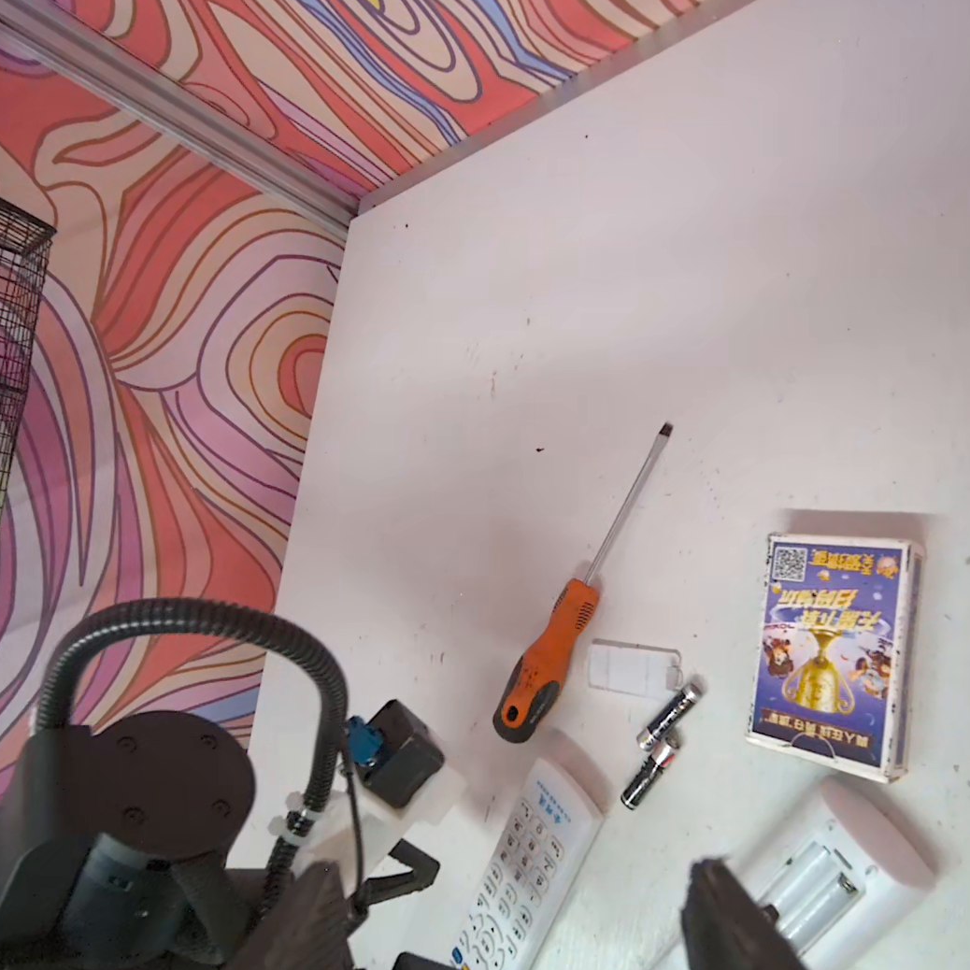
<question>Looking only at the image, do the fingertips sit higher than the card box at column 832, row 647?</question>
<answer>no</answer>
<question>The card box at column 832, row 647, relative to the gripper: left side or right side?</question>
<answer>right</answer>
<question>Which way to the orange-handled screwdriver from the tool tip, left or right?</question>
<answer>right</answer>
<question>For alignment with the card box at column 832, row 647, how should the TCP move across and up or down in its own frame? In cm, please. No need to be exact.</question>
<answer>right by 14, down by 7</answer>
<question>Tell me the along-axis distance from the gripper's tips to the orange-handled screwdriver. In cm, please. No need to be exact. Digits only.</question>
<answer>24</answer>
